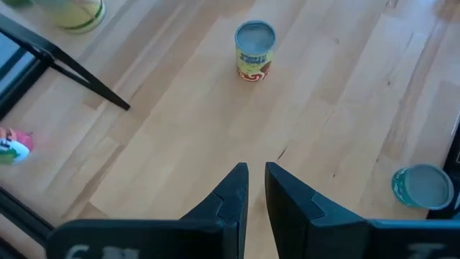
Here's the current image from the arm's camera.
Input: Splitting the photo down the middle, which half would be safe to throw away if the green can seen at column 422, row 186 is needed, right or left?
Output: Left
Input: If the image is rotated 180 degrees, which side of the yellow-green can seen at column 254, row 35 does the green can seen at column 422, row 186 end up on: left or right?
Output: Left
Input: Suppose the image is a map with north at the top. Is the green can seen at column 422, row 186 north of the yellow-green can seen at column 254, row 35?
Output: No
